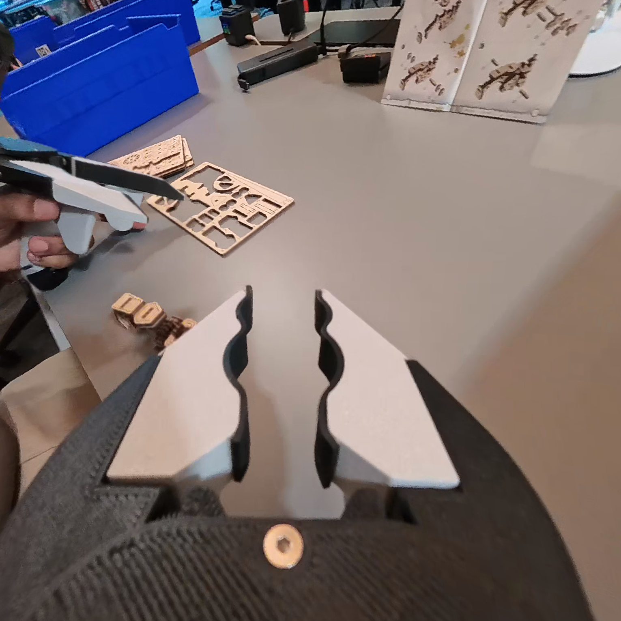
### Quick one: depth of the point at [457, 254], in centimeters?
23.9 cm

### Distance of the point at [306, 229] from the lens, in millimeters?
288 mm

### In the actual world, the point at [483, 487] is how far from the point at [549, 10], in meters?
0.395 m

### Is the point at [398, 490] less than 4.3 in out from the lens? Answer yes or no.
yes

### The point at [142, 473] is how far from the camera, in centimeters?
6.0 cm

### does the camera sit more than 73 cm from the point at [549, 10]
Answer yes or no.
no

